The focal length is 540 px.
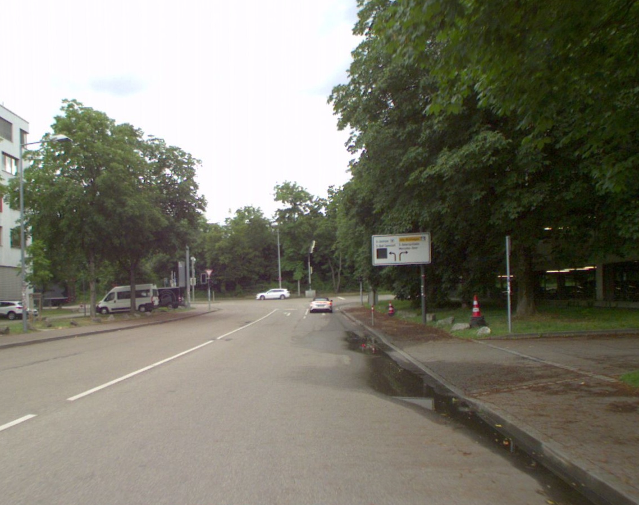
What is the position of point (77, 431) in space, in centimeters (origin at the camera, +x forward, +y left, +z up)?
(580, 284, -206)

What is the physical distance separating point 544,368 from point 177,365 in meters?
7.41

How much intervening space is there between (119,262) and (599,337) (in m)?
34.3

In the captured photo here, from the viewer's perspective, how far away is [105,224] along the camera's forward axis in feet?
102

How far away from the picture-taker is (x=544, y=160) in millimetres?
19311

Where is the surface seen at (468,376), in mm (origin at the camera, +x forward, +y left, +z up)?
(10769, -2610, -2305)

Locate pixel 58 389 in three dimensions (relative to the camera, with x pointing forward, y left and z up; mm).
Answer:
(8383, 4431, -2258)

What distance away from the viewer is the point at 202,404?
7.68 m

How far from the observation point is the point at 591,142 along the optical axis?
913 centimetres

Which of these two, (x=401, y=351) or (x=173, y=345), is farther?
(x=173, y=345)

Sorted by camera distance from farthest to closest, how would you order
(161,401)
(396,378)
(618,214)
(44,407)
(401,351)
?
(396,378) → (618,214) → (401,351) → (161,401) → (44,407)

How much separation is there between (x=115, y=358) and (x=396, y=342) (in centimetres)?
928

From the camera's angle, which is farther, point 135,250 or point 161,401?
point 135,250

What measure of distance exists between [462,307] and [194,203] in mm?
20910

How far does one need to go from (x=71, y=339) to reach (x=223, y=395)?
13.7 meters

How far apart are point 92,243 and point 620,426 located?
102 ft

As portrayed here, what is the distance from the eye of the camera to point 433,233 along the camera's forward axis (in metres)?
28.6

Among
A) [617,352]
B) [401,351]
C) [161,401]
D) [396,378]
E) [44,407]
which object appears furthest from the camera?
[396,378]

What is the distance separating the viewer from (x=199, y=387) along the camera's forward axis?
364 inches

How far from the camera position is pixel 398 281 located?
32.5m

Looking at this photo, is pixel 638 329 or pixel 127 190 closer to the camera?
pixel 638 329

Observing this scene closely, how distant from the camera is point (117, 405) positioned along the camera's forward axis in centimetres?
726

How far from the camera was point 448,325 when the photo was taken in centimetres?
2244
